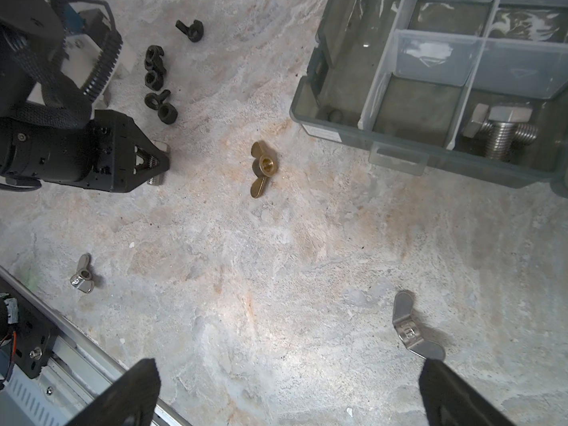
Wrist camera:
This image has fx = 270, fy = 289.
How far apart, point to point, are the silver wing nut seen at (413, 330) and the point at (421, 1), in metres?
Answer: They're about 0.283 meters apart.
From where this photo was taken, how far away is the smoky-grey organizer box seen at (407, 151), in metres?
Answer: Its depth is about 0.202 meters.
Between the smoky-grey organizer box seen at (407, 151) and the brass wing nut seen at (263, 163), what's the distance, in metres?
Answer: It's about 0.139 meters.
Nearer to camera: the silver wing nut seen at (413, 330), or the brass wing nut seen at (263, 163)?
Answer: The silver wing nut is nearer.
